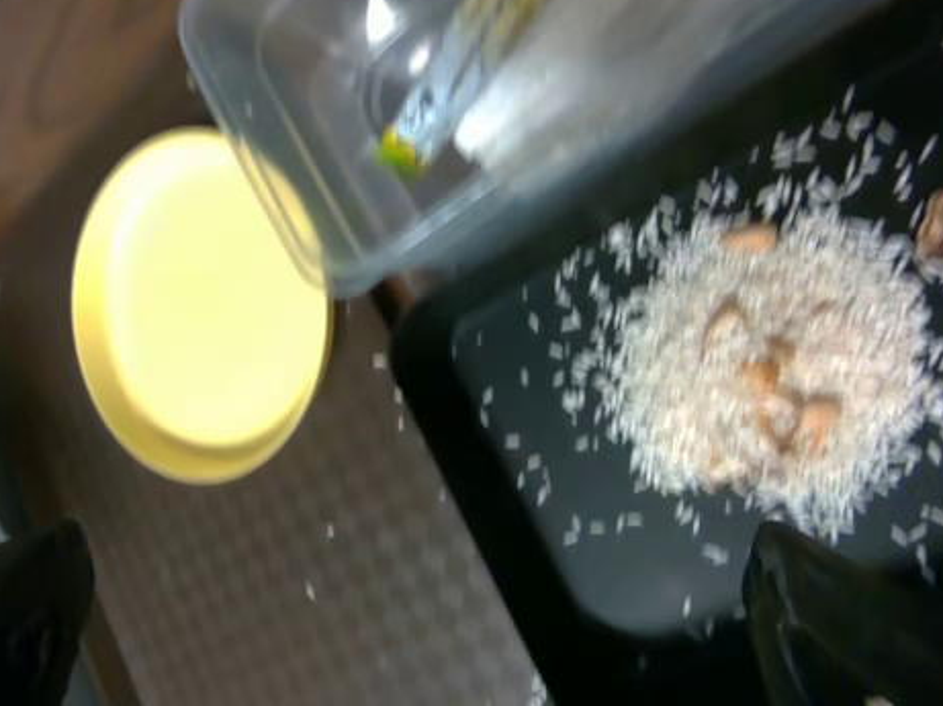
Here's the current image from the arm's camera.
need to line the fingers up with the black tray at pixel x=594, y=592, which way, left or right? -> right
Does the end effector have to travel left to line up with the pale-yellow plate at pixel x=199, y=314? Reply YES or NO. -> YES
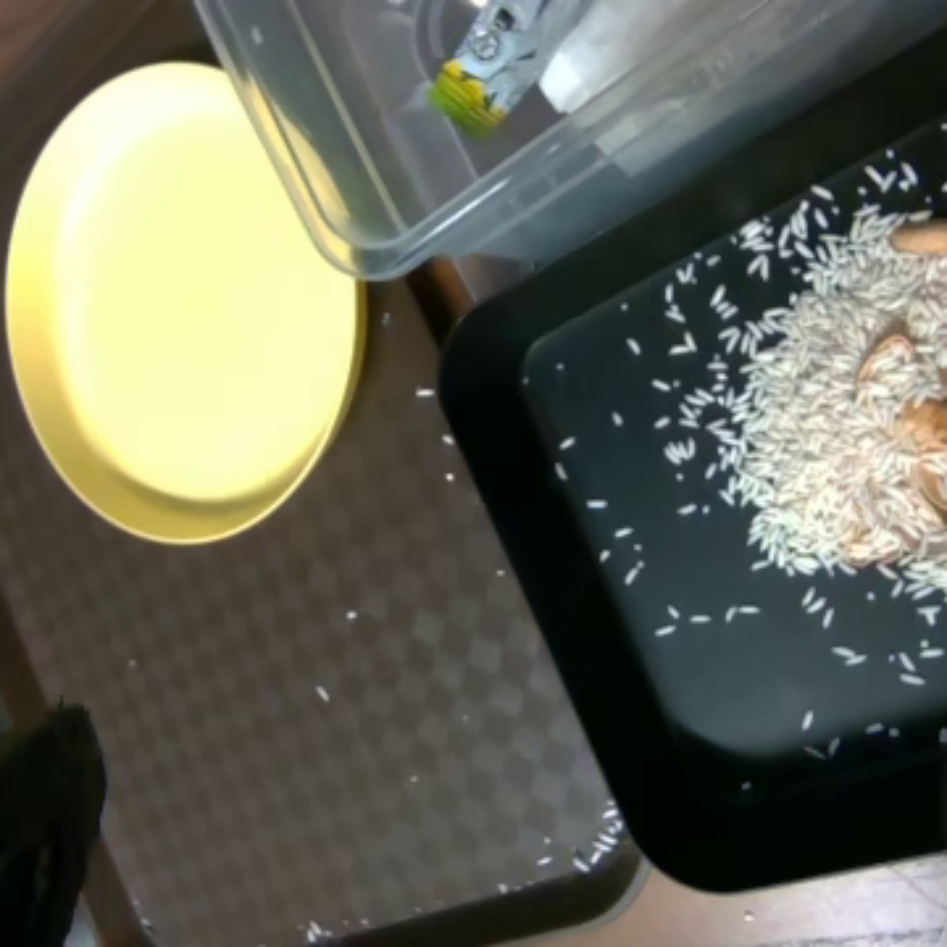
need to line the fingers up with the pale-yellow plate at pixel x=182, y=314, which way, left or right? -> left
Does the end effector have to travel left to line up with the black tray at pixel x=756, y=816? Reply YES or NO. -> NO
